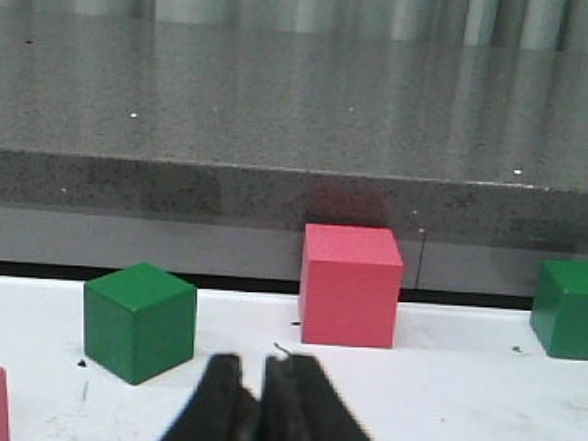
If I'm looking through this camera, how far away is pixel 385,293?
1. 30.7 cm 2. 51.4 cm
2
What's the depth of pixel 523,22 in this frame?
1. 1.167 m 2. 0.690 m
1
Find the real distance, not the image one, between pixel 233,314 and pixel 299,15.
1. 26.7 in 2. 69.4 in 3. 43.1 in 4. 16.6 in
1
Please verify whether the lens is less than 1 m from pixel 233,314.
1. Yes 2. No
1
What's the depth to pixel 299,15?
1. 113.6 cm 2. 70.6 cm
1
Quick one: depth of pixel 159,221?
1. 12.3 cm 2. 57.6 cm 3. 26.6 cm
2
